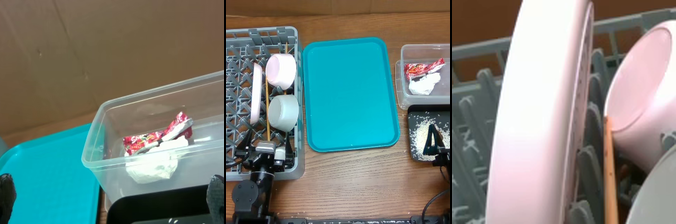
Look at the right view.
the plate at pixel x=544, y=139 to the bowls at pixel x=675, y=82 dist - 13.4 cm.
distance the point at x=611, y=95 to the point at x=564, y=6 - 16.3 cm.
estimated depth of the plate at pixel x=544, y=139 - 16.0 cm.
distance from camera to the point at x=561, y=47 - 17.0 cm.
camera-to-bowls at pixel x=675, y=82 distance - 26.9 cm.
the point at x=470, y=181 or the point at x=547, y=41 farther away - The point at x=470, y=181.
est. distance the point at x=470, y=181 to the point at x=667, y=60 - 18.0 cm.
